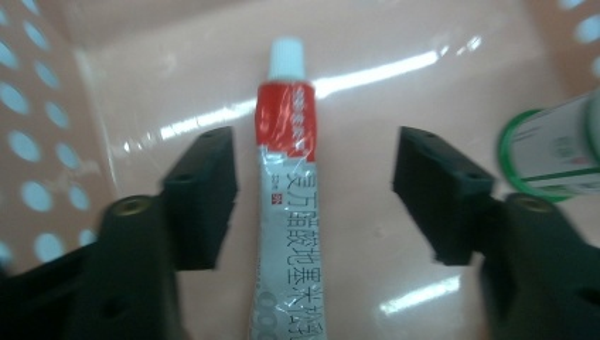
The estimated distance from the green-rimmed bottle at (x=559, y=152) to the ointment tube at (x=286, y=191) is 9.2 cm.
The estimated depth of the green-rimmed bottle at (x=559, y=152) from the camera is 10.1 cm.
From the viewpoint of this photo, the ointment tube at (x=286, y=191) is 10.4 cm away.
